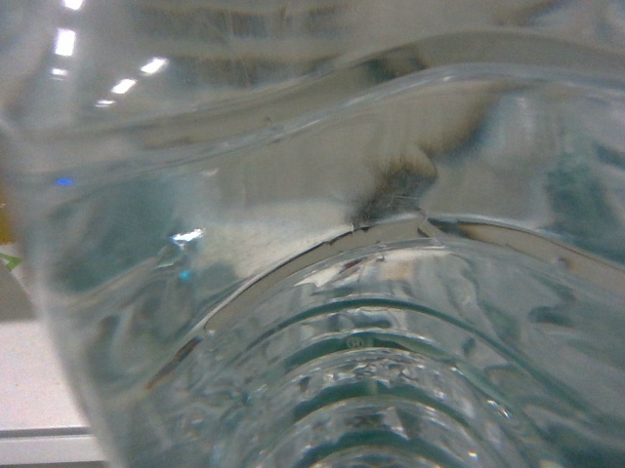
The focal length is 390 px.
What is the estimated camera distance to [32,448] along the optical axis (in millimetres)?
350

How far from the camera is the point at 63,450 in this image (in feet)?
1.143

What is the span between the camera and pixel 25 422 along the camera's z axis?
358mm

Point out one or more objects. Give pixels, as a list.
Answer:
- clear ribbed plastic water bottle (371, 391)

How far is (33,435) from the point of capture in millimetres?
350
